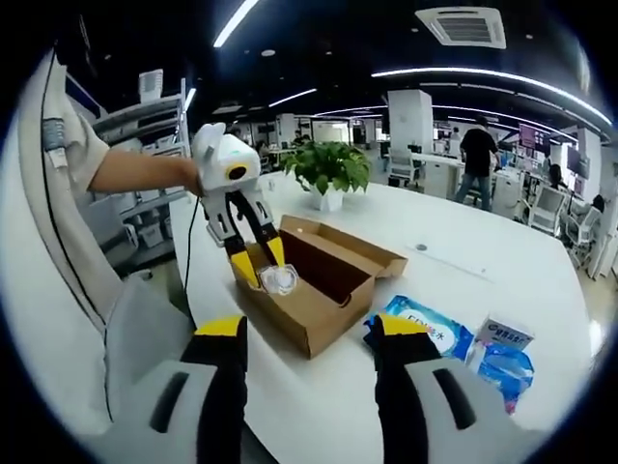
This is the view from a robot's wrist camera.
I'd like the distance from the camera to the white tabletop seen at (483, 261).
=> 16.9 inches
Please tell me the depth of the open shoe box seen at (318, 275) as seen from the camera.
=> 17.6 inches
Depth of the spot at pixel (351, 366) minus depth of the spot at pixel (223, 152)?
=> 2.3 inches
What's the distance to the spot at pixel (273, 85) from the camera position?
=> 157.1 inches
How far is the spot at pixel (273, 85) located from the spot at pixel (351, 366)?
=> 209.4 inches
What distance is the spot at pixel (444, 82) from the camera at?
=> 123.6 inches
